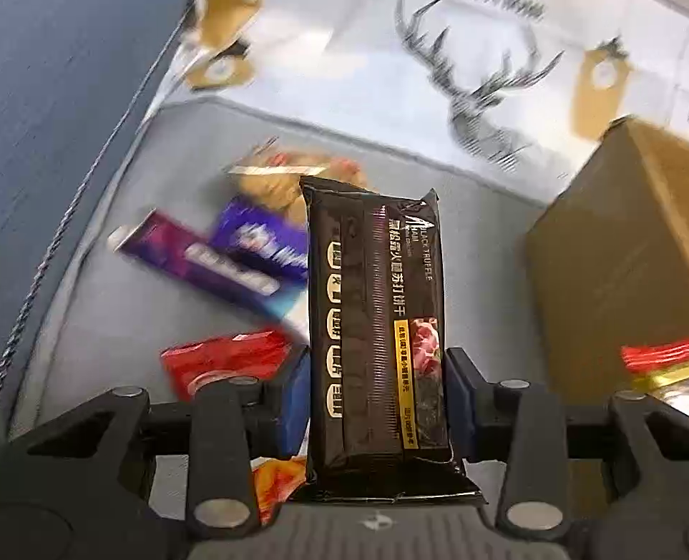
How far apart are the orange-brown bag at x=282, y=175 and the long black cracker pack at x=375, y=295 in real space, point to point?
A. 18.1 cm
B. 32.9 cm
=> A.
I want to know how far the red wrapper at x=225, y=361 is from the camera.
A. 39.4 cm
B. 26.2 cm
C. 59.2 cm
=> B.
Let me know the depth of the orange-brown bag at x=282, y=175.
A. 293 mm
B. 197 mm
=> A.
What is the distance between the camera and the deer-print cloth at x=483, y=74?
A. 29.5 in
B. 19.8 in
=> B.
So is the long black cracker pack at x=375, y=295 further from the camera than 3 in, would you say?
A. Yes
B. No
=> A.
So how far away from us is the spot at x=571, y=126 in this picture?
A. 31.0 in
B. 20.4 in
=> B.
